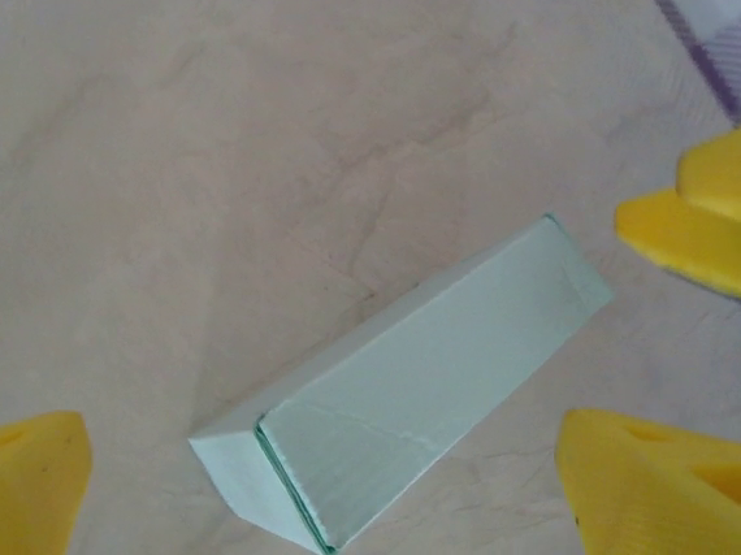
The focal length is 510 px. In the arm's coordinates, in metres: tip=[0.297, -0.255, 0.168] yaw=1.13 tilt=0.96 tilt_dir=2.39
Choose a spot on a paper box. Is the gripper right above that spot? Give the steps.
Paper box: pixel (317, 454)
Going straight down, the gripper lands at: (236, 453)
Offset right in the picture ≈ 0.020 m
Offset up in the picture ≈ 0.000 m
Picture right, in the arm's axes = (cos(yaw), sin(yaw)) = (cos(1.13), sin(1.13)) = (0.427, 0.904)
Picture up, in the arm's axes = (-sin(yaw), cos(yaw)) = (-0.904, 0.427)
Move = offset right × picture right + offset up × picture up = 0.020 × (0.427, 0.904) + 0.000 × (-0.904, 0.427) = (0.009, 0.018) m
Target = tip + move = (0.297, -0.255) + (0.009, 0.018) = (0.306, -0.237) m
Length of the move = √(0.009² + 0.018²) = 0.02012 m
Lined up (within 0.02 m)? 0.02012 ≥ 0.02, so no
